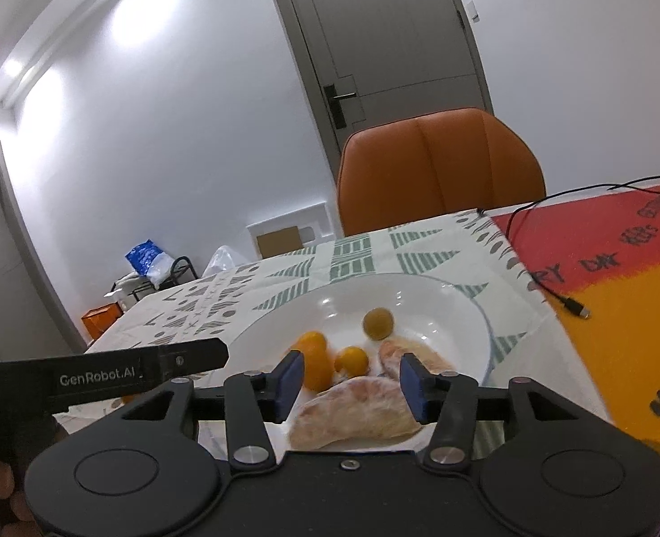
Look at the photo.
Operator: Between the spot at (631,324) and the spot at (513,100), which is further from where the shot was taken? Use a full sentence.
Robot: Looking at the spot at (513,100) and the spot at (631,324), the one further back is the spot at (513,100).
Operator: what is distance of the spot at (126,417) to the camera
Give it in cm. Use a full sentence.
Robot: The z-distance from the camera to the spot at (126,417) is 6.5 centimeters.
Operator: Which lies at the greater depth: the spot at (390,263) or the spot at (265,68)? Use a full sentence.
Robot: In this photo, of the spot at (390,263) and the spot at (265,68), the more distant one is the spot at (265,68).
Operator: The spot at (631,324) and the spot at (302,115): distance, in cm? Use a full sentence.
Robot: The real-world distance between the spot at (631,324) and the spot at (302,115) is approximately 163.4 centimeters.
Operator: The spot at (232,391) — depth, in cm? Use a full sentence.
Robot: Looking through the camera, the spot at (232,391) is about 8.2 centimeters away.
